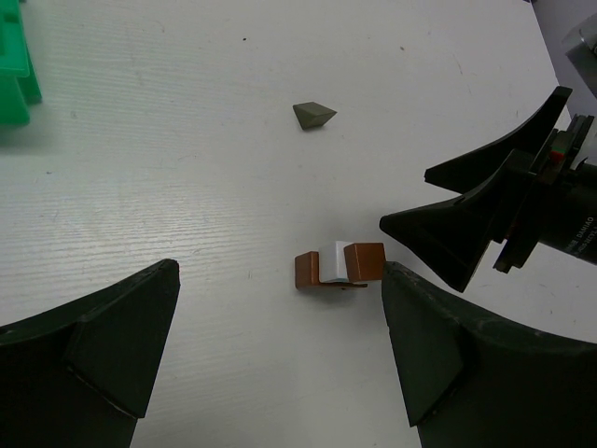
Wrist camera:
- From this vantage point, how far off is the spot at (x=500, y=373)? Tell me briefly.
- I'd say 6.4cm.
- Is the spot at (x=409, y=227) located more distant from the camera compared to the spot at (x=555, y=260)? True or false?
- False.
- what is distance of the spot at (x=169, y=25) to the camera
Tell me briefly.
- About 34.4cm.
- Estimate the camera's range to the spot at (x=115, y=188). Tell me briefly.
- The spot at (x=115, y=188) sits about 28.8cm away.
- For this image, determine the depth of the spot at (x=34, y=161). Tell me briefly.
- Estimated at 26.8cm.
